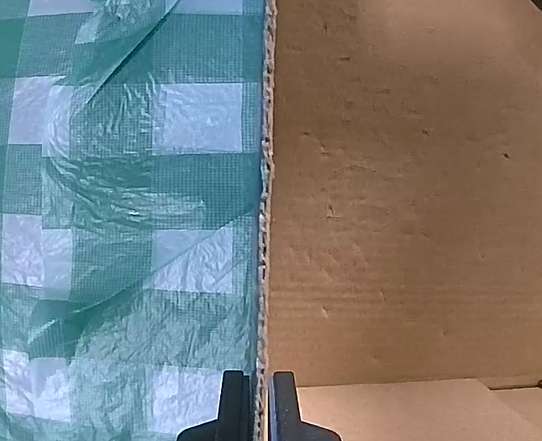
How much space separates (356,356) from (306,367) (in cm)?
2.0

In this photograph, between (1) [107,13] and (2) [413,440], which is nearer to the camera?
(2) [413,440]

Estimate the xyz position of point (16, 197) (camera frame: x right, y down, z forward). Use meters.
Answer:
(-0.107, -0.011, 0.189)

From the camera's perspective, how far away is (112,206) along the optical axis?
0.190 metres

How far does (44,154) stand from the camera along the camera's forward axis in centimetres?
19.0

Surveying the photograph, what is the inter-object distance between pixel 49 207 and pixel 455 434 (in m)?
0.174

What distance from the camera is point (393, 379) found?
19.1cm

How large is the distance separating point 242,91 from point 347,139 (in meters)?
0.045

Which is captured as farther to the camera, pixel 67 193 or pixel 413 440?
pixel 67 193

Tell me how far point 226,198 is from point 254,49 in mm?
62

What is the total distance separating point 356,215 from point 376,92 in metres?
0.051

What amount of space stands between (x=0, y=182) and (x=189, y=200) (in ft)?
0.278

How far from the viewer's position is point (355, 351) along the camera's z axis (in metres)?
0.191

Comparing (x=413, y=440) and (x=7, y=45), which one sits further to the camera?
(x=7, y=45)

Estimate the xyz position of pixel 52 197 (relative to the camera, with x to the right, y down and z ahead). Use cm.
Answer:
(-8.9, -1.0, 19.0)

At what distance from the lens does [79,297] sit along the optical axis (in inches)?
7.45

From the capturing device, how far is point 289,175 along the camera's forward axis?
192 millimetres

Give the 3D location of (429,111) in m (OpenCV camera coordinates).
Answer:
(0.065, -0.045, 0.193)

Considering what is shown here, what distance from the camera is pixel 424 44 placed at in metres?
0.193

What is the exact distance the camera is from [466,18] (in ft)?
0.636

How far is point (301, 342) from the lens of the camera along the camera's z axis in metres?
0.190
